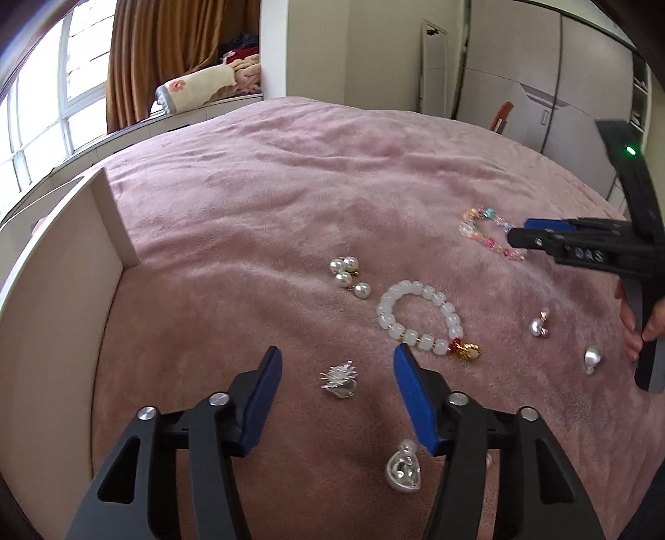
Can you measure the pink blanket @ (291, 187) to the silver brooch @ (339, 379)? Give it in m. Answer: 0.217 m
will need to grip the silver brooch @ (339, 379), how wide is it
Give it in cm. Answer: 2.1 cm
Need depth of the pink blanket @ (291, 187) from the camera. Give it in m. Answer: 0.269 m
